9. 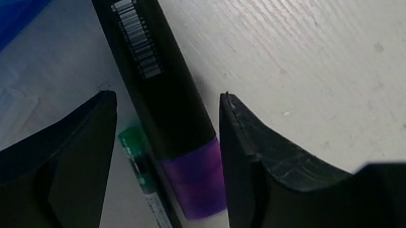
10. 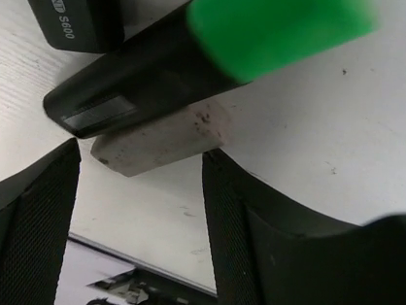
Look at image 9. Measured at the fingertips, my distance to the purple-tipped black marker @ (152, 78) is 0.5 inches.
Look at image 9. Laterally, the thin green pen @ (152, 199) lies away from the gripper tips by 0.3 inches to the left.
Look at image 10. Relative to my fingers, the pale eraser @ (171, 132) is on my right.
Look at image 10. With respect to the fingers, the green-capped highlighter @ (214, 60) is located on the right.
